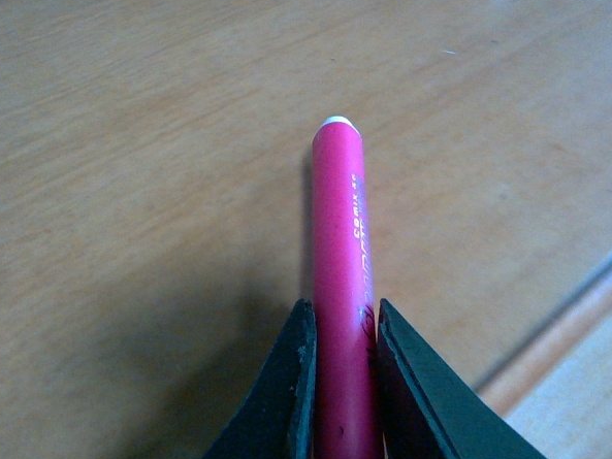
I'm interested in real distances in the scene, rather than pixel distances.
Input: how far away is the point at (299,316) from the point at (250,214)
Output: Approximately 5.3 cm.
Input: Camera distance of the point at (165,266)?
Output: Approximately 12.5 cm.
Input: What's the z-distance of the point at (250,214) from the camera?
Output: Estimated at 13.5 cm.
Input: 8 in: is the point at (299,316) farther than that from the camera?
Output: Nope.
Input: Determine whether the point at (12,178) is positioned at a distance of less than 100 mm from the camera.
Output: Nope.
